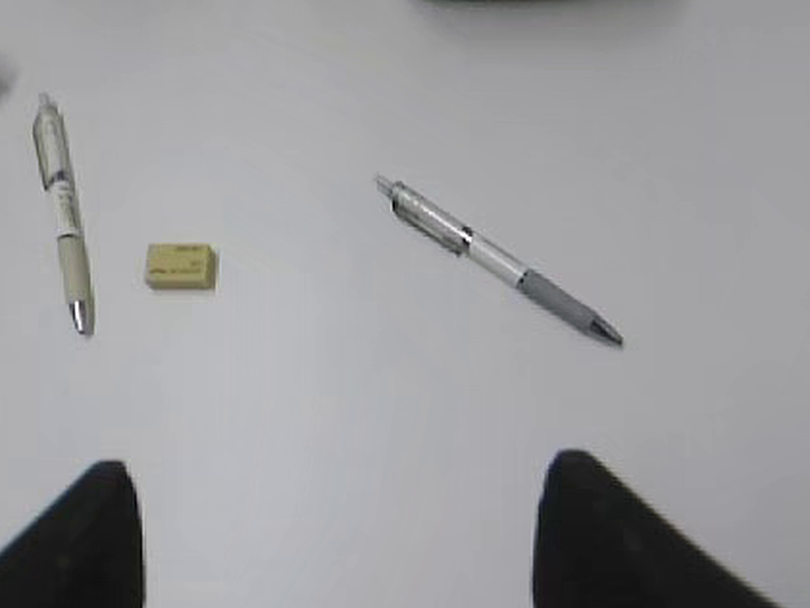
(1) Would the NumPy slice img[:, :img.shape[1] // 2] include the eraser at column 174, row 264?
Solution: yes
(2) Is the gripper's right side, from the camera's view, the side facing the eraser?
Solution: no
